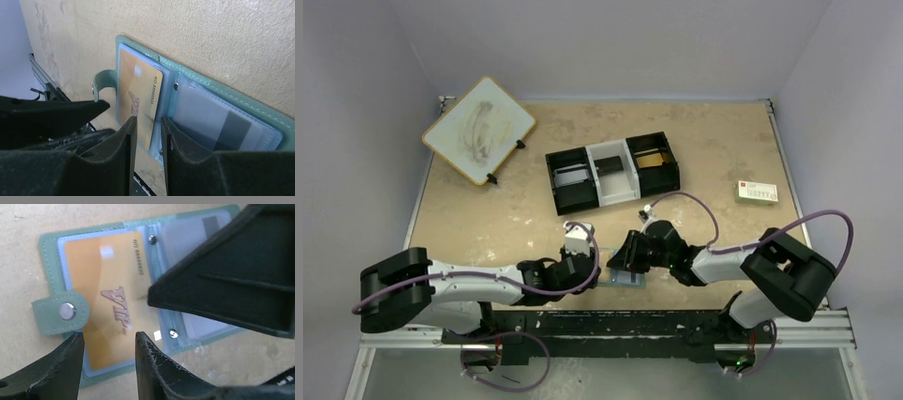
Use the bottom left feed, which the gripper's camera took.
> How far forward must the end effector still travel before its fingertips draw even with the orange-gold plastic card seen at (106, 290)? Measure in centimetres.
Roughly 3.9 cm.
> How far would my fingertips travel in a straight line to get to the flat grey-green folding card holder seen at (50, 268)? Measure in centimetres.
Roughly 6.0 cm.
